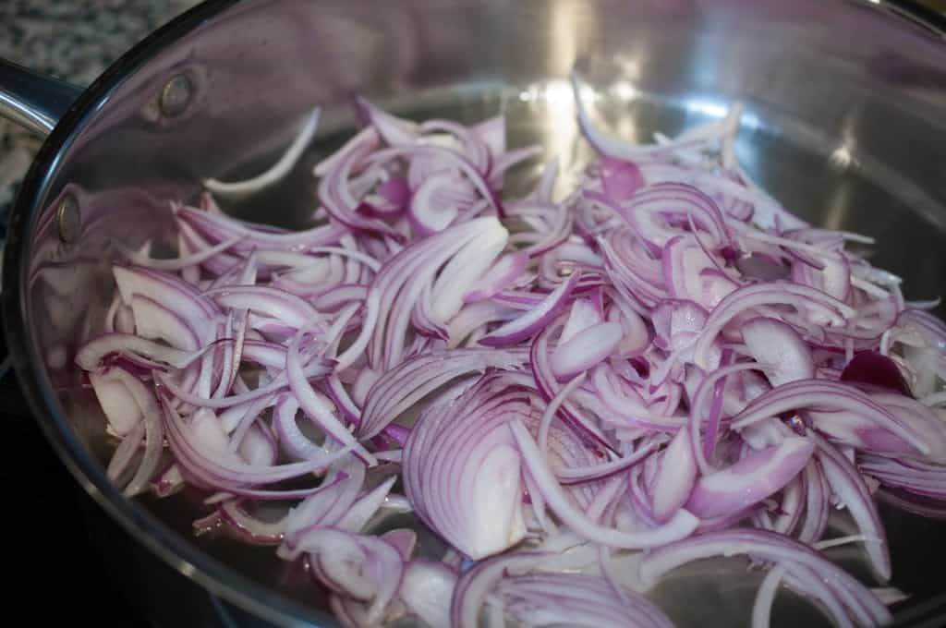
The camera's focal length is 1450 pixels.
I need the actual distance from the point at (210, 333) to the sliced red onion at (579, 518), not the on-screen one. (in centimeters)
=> 13 cm
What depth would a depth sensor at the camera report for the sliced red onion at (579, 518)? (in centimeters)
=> 41 cm
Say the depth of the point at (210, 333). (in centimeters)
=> 45 cm
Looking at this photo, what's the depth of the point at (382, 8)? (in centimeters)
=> 53 cm
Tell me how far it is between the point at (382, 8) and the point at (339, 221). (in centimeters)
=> 9 cm
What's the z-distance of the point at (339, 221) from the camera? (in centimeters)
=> 50 cm
